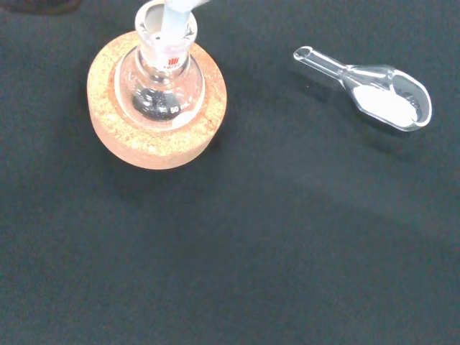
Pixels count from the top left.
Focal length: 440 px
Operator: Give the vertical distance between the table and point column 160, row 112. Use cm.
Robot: 3.4cm
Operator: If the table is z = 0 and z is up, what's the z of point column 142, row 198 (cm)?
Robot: 0.0cm
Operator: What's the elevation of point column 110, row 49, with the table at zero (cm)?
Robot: 2.9cm
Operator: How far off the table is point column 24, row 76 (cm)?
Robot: 0.0cm
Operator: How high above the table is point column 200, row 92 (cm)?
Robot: 3.6cm
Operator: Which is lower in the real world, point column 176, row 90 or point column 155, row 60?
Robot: Point column 176, row 90
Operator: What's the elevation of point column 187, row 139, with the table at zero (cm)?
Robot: 2.8cm
